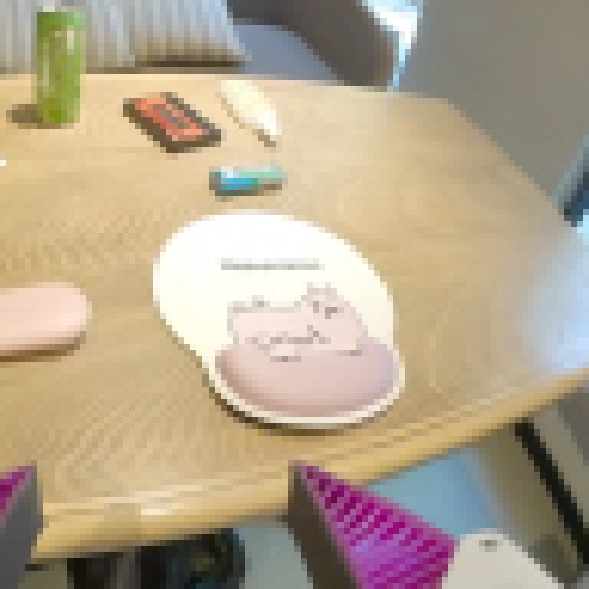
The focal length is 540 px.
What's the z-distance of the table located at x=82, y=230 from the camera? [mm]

471 millimetres

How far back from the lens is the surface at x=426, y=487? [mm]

1183 millimetres

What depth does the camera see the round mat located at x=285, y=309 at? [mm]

472 millimetres

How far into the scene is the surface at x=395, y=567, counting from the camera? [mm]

102 millimetres

